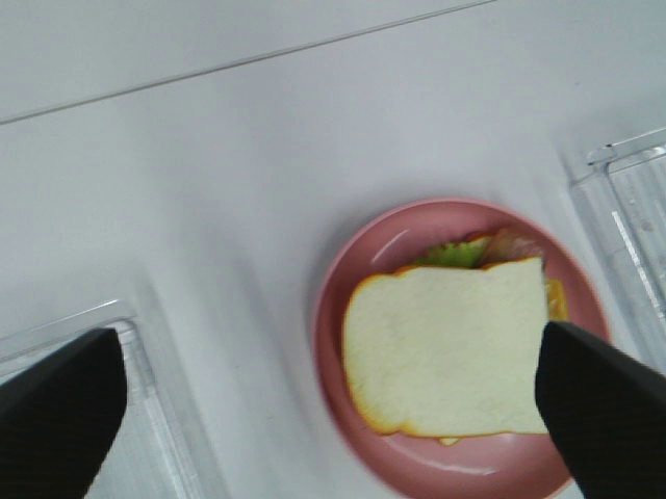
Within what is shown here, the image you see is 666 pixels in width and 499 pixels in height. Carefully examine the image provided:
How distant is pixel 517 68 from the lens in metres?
0.417

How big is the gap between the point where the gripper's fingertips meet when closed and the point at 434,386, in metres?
0.217

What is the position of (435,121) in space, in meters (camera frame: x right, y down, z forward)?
(0.081, -0.082, 0.398)

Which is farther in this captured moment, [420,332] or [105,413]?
[420,332]

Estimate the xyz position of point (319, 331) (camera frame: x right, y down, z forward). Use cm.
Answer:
(-0.7, 6.9, 33.9)

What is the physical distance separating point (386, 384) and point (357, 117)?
194 mm

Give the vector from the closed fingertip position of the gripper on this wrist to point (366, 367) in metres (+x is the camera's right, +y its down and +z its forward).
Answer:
(0.021, 0.053, 0.187)

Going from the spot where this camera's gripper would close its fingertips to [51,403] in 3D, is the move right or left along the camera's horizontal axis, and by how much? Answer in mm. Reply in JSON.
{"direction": "left", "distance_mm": 49}

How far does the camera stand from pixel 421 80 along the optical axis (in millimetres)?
401

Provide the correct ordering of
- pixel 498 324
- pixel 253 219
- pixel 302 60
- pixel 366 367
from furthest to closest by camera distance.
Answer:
pixel 302 60 > pixel 253 219 > pixel 498 324 > pixel 366 367

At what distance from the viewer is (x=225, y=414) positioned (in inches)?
13.35

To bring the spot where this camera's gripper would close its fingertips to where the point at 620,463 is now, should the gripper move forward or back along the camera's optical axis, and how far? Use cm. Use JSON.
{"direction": "back", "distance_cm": 2.9}

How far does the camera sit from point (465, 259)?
0.351m

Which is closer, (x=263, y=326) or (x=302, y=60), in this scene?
(x=263, y=326)

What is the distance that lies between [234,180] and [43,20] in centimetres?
17.2

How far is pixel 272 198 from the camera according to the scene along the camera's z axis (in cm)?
36.7

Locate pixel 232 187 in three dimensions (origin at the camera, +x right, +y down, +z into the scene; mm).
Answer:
(-70, -28, 364)

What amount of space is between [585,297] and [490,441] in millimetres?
119

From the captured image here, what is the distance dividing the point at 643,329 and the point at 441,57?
25.9cm

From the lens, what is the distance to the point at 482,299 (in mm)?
331

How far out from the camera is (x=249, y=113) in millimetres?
375

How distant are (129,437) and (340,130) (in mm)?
252

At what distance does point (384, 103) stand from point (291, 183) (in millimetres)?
96

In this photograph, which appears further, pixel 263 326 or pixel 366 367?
pixel 263 326

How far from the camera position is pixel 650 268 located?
0.404 m

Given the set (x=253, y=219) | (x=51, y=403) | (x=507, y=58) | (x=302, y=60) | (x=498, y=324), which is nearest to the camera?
(x=51, y=403)

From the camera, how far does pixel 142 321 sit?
1.115 feet
